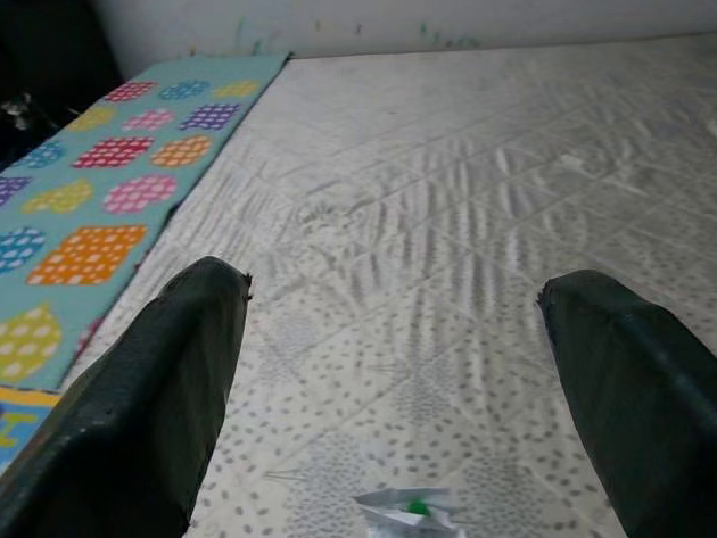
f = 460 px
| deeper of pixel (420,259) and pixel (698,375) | pixel (420,259) |
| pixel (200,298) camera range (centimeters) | 7.8 |
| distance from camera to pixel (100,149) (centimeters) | 96.5 |
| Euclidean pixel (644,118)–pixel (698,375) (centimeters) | 98.9 |
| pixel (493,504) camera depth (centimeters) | 37.5 |
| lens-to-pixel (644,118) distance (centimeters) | 86.7 |
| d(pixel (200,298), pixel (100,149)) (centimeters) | 105.7 |
